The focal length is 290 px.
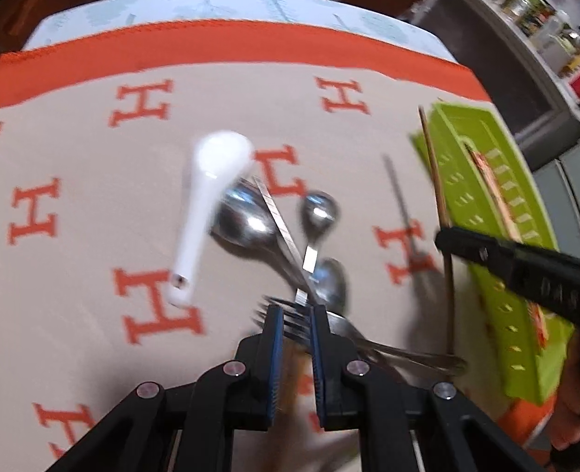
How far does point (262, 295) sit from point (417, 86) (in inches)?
11.83

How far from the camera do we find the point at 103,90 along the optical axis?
17.7cm

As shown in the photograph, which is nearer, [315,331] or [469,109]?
[315,331]

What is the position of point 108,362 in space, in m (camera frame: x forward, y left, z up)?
(0.128, 0.105, -0.072)

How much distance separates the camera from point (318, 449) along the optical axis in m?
0.141

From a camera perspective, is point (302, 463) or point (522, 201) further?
point (522, 201)

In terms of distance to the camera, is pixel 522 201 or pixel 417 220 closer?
pixel 417 220

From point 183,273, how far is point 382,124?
21.1 cm

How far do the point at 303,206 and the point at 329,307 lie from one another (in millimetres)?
67

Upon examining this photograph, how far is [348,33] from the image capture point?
0.287 meters

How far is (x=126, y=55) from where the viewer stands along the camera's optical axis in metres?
0.193

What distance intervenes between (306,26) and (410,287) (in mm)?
300

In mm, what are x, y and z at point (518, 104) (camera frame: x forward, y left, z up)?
(498, -587, 339)

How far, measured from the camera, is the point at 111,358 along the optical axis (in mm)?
129

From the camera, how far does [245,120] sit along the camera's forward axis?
0.662ft

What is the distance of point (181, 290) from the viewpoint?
15.0cm

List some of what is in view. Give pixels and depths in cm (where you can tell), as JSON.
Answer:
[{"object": "fork", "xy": [291, 322], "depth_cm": 15.5}, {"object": "white ceramic spoon", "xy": [208, 203], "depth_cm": 15.9}, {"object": "green tray", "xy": [481, 185], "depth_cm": 19.0}, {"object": "brown chopstick", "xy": [437, 194]}]

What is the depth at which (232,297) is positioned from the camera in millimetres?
161
